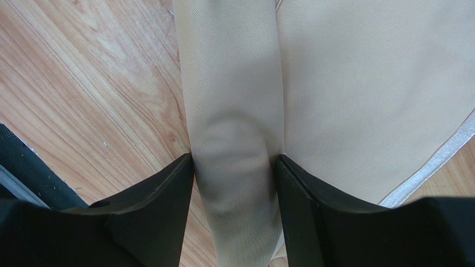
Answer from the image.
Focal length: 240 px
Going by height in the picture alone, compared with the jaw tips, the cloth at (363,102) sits higher.
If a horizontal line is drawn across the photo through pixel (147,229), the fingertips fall above it.
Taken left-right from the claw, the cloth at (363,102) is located 8 cm right.
